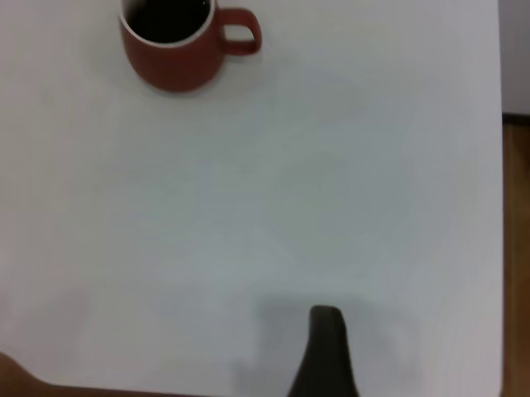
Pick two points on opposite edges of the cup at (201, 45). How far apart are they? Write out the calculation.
True size ≈ 12.7 cm
Edge pixels: (124, 45), (260, 45)
Size in the image = 260 − 124 = 136 px
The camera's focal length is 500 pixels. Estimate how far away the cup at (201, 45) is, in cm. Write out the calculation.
Depth = focal length × true size / size in the image = 500 × 12.7 / 136 = 46.7 cm
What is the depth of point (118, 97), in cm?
50.1
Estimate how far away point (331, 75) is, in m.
0.521
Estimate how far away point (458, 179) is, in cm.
50.5
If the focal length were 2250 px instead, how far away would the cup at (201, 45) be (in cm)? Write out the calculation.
Depth = focal length × true size / size in the image = 2250 × 12.7 / 136 = 210.1 cm
